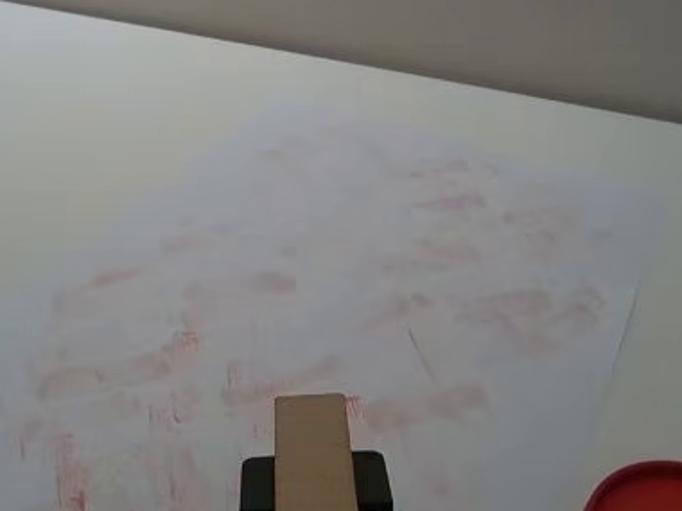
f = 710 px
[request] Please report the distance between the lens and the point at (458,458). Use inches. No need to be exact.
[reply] 9 in.
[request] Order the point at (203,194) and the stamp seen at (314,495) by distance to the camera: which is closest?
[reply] The stamp seen at (314,495).
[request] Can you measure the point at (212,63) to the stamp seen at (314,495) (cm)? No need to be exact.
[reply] 34 cm.
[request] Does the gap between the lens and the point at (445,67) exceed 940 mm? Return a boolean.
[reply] False
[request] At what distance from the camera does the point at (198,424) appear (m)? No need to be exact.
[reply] 0.22 m.
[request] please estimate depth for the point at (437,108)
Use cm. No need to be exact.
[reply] 40 cm.
